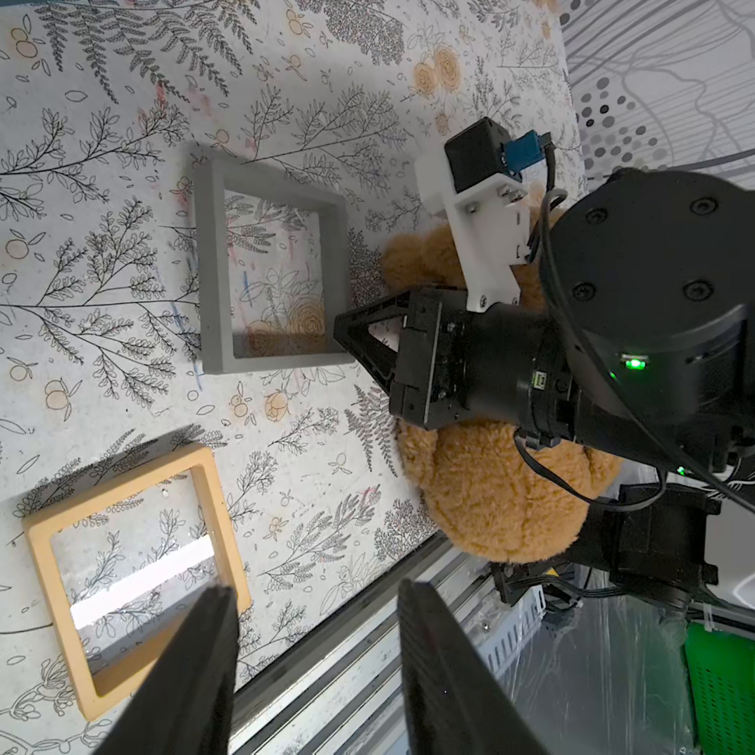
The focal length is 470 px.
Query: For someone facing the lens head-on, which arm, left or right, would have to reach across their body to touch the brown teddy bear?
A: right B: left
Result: A: right
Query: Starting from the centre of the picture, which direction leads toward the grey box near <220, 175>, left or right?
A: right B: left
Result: B: left
